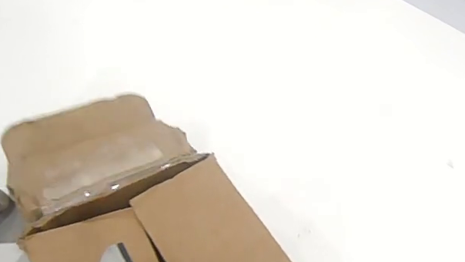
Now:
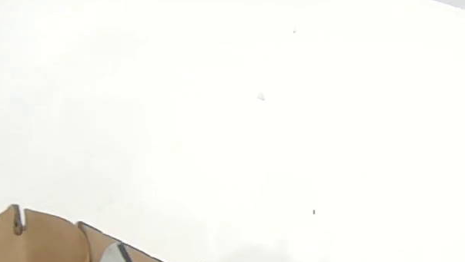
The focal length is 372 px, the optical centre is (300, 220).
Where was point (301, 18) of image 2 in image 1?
out of view
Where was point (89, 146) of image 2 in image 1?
[286, 166]
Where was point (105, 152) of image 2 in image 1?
[302, 177]
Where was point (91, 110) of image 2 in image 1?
[288, 131]
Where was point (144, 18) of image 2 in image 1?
[338, 55]
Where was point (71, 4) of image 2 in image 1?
[270, 22]
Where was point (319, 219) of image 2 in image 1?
out of view
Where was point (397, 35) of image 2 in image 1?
out of view
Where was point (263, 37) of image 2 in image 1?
[449, 104]
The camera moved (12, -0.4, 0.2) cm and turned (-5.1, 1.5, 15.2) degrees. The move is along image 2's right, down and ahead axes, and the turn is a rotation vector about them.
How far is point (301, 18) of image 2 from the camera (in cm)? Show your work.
Same point in image 1: out of view, so can't triangulate
Depth ≈ 33.1 cm
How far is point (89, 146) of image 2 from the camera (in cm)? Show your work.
Same point in image 1: (286, 166)
Lens distortion: too large to triangulate
Depth ≈ 25.4 cm
